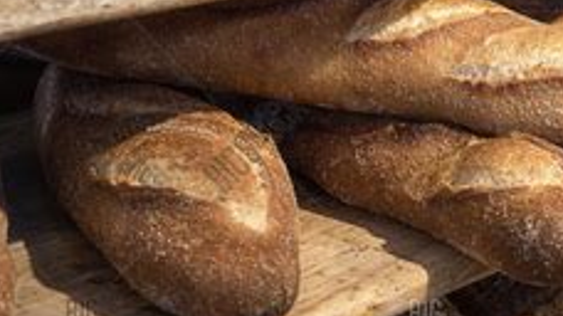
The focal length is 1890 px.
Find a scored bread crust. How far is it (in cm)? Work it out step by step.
Position in the image: (174, 196)
Endpoints: (43, 80), (292, 304)
Size in the image = √((292 - 43)² + (304 - 80)²) = 335 px
Actual size ≈ 15.6 cm
Depth = focal length × actual size / size in the image = 1890 × 15.6 / 335 = 88.0 cm
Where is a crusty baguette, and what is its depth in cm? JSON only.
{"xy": [391, 60], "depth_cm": 94.9}
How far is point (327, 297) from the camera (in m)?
0.900
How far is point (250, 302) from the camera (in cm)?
84.7
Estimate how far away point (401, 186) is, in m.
0.958
